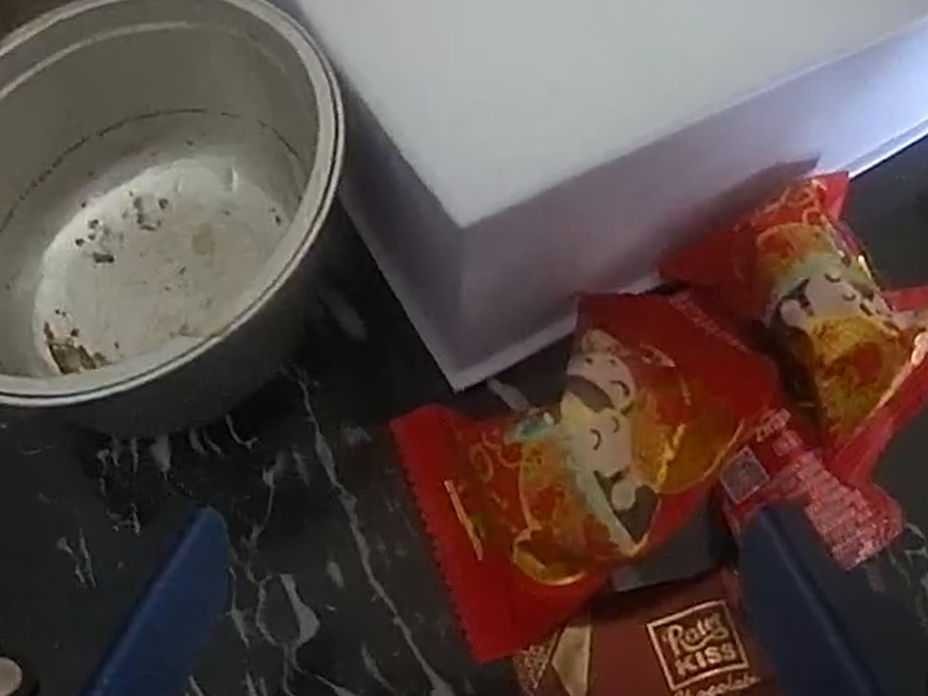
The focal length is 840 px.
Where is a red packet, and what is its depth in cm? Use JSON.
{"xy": [534, 504], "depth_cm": 14.5}
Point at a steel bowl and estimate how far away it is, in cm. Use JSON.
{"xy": [100, 225], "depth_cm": 19.7}
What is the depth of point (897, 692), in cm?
6.9
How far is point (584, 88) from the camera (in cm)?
22.5
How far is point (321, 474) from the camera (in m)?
0.171
